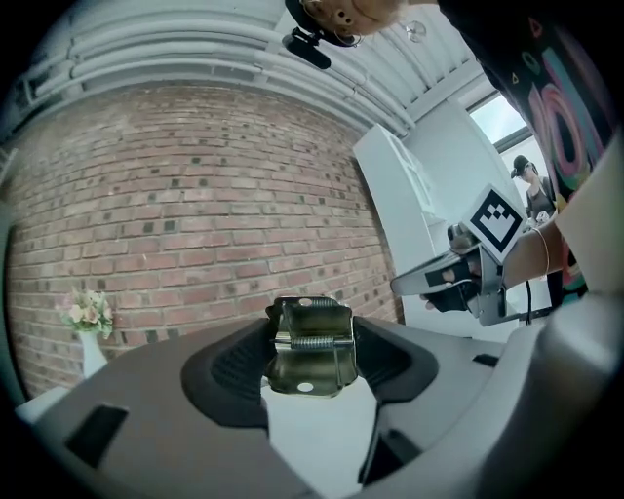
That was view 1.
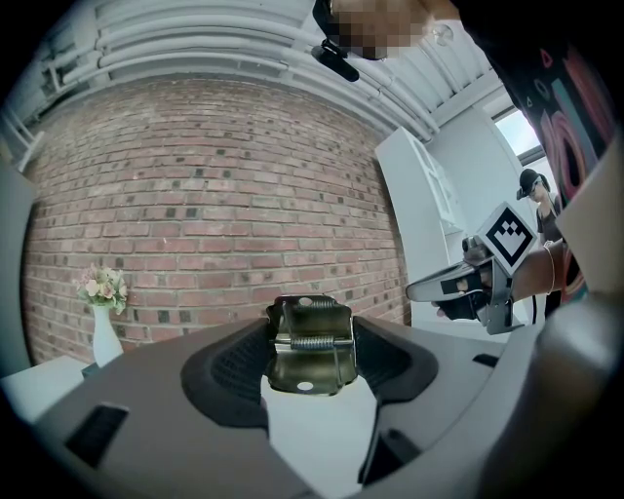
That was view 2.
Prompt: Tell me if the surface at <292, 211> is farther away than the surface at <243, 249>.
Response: Yep.

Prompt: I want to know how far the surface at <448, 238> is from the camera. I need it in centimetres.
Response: 61.0 cm.

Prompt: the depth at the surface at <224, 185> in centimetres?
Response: 52.0 cm.

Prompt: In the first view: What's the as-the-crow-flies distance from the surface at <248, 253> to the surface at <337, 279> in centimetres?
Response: 42.7 cm.

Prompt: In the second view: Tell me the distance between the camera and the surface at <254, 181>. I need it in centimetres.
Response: 58.0 cm.

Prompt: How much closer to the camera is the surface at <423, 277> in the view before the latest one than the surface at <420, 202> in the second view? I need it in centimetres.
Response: 56.5 cm.

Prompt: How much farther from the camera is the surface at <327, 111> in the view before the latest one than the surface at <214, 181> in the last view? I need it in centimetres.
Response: 77.4 cm.

